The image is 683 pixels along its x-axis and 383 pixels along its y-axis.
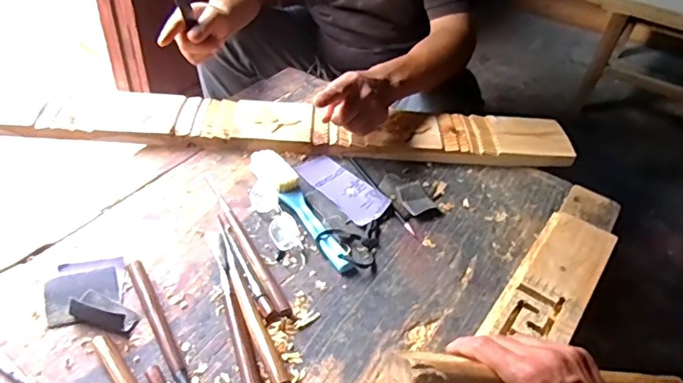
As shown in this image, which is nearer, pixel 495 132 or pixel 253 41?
pixel 495 132

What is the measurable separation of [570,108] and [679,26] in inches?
16.41

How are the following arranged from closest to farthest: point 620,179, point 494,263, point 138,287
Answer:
point 138,287 → point 494,263 → point 620,179

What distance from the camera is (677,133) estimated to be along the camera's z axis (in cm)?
183.1

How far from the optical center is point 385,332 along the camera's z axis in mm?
562

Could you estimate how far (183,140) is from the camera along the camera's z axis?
0.771 m

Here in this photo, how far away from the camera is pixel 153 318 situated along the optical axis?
0.547 metres

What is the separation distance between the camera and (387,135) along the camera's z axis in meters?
0.790

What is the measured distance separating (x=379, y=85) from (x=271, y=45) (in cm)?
52.2

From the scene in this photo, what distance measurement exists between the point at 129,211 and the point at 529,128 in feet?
1.989

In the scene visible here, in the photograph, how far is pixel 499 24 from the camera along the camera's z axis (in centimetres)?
238.4

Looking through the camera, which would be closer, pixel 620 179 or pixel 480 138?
pixel 480 138

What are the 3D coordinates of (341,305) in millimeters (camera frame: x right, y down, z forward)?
(0, 130, 589)

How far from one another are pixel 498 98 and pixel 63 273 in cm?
164.0

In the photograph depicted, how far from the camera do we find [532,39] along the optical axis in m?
2.347

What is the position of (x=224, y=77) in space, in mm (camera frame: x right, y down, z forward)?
(-266, -258, 1181)

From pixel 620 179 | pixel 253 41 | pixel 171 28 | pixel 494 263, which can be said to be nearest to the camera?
pixel 494 263

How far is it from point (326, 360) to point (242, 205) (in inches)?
9.99

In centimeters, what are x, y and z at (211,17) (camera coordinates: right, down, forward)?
(-21.2, -28.5, 84.9)

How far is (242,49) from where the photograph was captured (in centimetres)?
113.8

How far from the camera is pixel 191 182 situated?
2.371 ft

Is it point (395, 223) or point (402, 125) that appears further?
point (402, 125)

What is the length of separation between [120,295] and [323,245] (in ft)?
0.780
